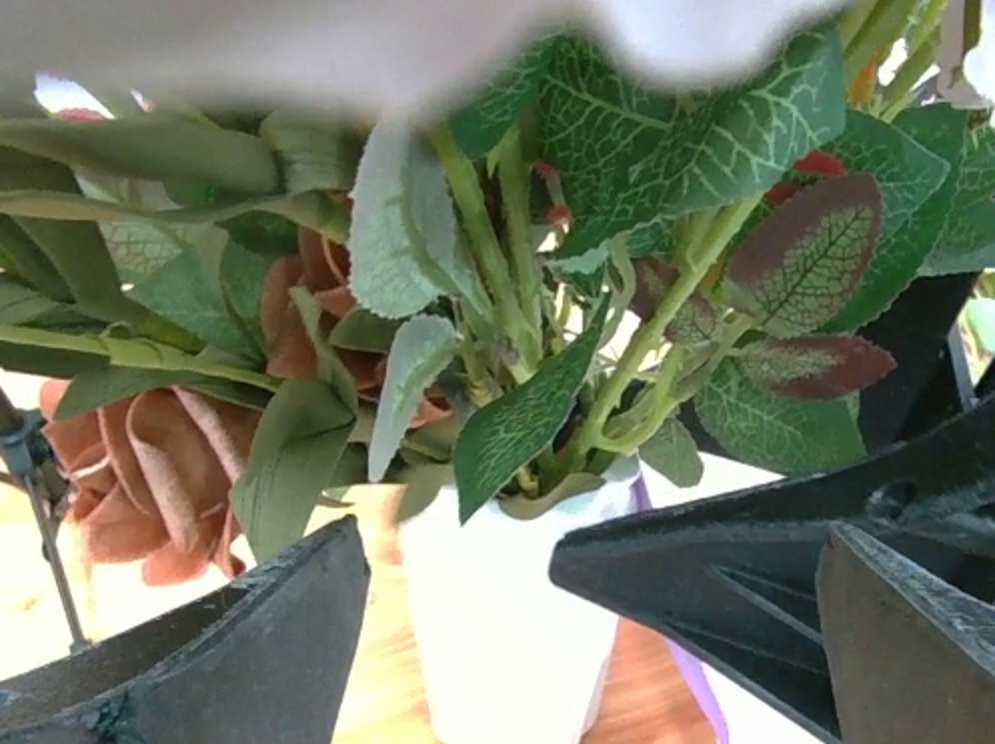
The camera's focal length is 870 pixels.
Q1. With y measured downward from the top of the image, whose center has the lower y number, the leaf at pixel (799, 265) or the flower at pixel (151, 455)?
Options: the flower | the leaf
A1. the leaf

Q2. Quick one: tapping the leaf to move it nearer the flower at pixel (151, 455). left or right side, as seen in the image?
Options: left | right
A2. right

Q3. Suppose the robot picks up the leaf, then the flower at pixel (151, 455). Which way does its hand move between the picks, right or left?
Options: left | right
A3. left

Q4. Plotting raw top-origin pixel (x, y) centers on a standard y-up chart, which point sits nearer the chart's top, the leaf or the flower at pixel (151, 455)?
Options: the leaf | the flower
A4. the flower

